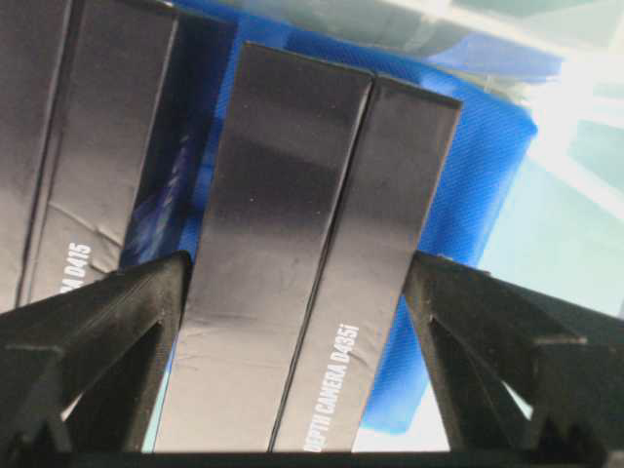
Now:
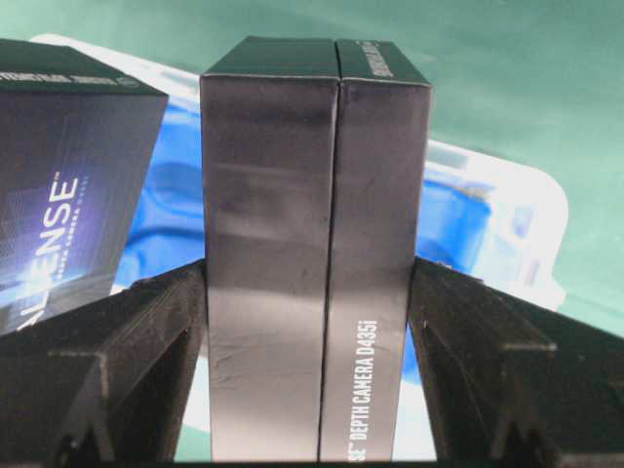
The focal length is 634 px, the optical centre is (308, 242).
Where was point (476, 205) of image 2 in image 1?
[501, 104]
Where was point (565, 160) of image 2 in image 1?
out of view
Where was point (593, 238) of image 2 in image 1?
out of view
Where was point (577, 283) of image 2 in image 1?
out of view
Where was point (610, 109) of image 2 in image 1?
out of view
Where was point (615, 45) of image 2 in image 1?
out of view
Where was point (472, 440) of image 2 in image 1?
on the gripper
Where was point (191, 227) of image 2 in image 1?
out of view
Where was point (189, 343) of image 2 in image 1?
on the gripper
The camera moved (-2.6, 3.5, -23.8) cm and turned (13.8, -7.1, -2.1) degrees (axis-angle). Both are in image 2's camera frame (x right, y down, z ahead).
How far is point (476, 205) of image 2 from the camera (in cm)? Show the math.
Same point in image 1: (501, 104)
Lens distortion: small
Without the rotation = (501, 104) rotated by (-13.8, 7.1, 2.1) degrees = (588, 265)
Shift in x = 588 - 476 = 112 px
Pixels from centre = 588 - 308 = 280 px
Depth = (focal length × move right - pixels from centre × move ahead) / shift = (634 × (-2.6) - 280 × (-23.8)) / 112 = (-1648.4 - (-6664)) / 112 = 5015.6 / 112 = 44.8 cm
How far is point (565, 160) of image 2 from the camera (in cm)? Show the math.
Same point in image 1: out of view, so can't triangulate
Estimated depth ≈ 46.6 cm
